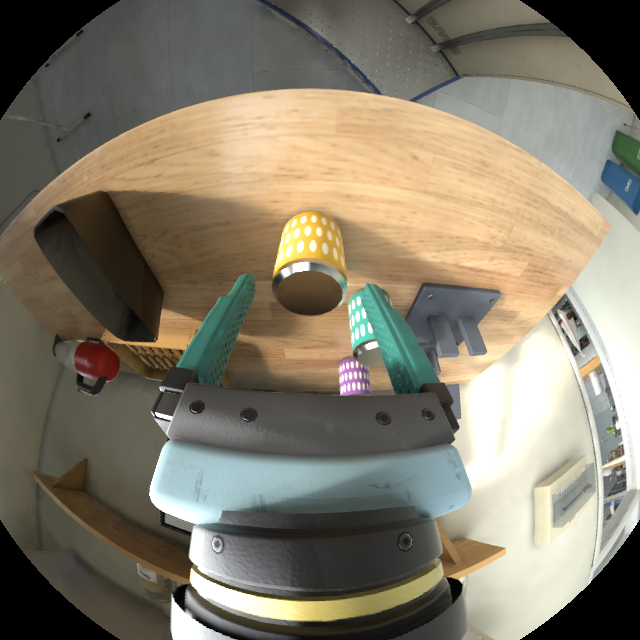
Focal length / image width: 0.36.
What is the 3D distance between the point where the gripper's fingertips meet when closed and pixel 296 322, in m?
0.183

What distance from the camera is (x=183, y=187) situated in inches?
6.58

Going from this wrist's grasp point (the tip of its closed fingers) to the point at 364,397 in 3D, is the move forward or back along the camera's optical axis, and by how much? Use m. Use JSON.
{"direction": "back", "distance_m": 0.102}

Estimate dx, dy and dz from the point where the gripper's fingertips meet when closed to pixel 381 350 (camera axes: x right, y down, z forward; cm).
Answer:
(4.2, 4.1, -4.2)

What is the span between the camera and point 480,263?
242 millimetres

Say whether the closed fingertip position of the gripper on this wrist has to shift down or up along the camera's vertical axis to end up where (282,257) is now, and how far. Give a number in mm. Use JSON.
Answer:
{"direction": "up", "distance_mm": 23}

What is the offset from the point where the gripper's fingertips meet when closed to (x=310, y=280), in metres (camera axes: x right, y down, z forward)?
(0.001, -0.004, -0.010)

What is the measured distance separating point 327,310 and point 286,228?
8.5 cm

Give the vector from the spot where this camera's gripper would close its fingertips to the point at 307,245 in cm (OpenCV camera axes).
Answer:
(-0.2, -3.1, -0.7)

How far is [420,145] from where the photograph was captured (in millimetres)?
141

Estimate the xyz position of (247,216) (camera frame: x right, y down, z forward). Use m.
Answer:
(-0.072, -0.103, 0.202)

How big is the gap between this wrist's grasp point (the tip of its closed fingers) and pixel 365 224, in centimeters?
10.1

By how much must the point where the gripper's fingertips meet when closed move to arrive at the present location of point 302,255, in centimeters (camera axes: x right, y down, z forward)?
(-0.5, -2.1, -1.4)

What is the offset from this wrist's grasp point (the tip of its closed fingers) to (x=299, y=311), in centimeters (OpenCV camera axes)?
(-0.9, 1.7, 1.8)

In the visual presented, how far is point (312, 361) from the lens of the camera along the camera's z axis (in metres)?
0.452

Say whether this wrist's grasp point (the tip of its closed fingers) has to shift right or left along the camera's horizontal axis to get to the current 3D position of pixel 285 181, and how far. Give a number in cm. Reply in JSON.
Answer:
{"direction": "left", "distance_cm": 2.3}

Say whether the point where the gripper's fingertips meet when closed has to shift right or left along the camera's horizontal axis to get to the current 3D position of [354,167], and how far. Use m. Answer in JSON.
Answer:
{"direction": "right", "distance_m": 0.037}

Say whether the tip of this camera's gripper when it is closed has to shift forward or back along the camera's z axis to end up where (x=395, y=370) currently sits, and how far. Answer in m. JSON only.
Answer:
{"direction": "back", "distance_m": 0.064}

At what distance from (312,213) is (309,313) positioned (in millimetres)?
92

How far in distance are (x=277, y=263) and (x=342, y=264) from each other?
4.9cm
